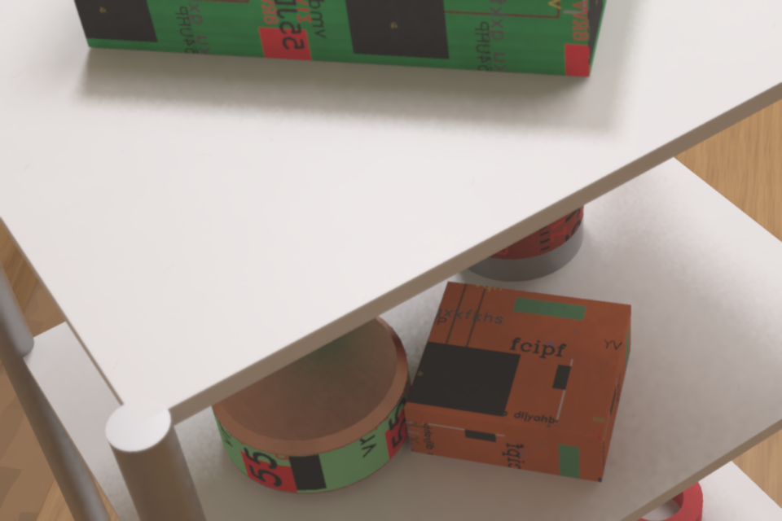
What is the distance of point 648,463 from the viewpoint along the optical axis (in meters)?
0.594

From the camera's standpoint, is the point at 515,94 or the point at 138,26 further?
the point at 138,26

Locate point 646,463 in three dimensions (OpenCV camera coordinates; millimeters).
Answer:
(105, 84, 594)

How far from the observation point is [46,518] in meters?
0.853

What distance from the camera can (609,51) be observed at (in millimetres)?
483

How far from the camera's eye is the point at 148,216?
45.0 centimetres

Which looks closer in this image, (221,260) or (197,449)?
(221,260)

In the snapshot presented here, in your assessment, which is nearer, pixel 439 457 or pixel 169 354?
pixel 169 354

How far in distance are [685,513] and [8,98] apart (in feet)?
1.460

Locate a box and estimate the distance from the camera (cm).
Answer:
(520, 380), 59.2 cm

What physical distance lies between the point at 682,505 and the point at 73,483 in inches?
12.96

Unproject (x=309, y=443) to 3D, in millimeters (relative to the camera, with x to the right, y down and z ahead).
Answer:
(-33, 73, 578)

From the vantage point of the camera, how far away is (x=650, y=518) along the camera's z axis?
2.621 feet

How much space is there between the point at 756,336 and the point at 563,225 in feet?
0.325

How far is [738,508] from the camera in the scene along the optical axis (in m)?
0.797

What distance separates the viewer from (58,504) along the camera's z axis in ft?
2.820

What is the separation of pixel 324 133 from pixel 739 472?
1.439 feet

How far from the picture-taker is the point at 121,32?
1.665ft
